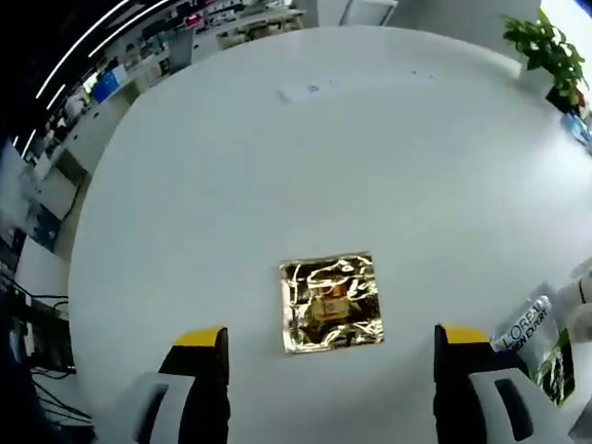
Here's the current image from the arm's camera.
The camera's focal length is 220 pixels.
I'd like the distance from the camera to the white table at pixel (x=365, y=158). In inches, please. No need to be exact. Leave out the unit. 7
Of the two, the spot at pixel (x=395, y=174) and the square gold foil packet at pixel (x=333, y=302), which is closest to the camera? square gold foil packet at pixel (x=333, y=302)
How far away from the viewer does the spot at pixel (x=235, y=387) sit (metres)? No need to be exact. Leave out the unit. 0.11
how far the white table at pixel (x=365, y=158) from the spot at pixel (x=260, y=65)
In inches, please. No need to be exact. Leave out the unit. 14
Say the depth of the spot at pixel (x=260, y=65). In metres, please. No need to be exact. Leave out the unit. 0.37
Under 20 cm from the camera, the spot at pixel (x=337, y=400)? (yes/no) Yes.
